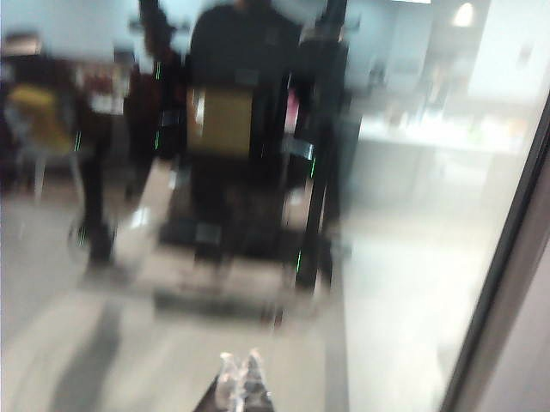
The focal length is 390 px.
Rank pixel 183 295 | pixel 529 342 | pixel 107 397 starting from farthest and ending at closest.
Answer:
pixel 183 295, pixel 107 397, pixel 529 342

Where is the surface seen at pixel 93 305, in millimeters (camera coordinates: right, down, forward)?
(-495, 266, 1040)

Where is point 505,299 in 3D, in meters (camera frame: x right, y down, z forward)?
(0.215, 0.091, 0.374)

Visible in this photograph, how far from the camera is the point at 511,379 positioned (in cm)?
38.2

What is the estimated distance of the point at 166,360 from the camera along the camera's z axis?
2.921ft

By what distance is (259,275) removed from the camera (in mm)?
1187

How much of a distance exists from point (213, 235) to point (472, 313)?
0.851m

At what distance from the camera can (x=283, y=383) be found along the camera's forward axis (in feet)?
2.804

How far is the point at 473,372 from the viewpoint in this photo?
1.353ft

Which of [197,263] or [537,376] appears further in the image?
[197,263]

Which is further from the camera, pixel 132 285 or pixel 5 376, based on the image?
pixel 132 285

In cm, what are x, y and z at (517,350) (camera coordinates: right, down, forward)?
(22.4, 13.8, 36.9)

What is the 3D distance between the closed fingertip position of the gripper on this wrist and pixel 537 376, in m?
0.401

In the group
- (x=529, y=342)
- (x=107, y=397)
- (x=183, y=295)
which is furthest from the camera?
(x=183, y=295)

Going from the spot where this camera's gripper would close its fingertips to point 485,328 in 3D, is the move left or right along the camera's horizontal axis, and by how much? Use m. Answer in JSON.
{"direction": "right", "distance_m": 0.218}

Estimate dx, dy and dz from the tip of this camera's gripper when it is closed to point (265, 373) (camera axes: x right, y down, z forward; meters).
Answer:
(-0.024, 0.341, 0.780)

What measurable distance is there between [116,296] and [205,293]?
24.2 cm

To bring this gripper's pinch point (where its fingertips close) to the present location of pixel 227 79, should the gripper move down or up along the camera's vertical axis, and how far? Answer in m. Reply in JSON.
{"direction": "up", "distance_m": 0.493}

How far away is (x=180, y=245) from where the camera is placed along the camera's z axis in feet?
4.205

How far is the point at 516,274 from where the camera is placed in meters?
0.362

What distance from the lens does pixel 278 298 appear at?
109.5 centimetres

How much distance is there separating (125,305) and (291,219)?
2.215ft

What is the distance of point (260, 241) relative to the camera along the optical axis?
1.273 metres

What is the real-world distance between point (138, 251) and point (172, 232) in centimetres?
12.2

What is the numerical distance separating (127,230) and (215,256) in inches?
14.28

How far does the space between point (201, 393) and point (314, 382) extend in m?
0.244

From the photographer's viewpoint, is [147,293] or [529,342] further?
[147,293]
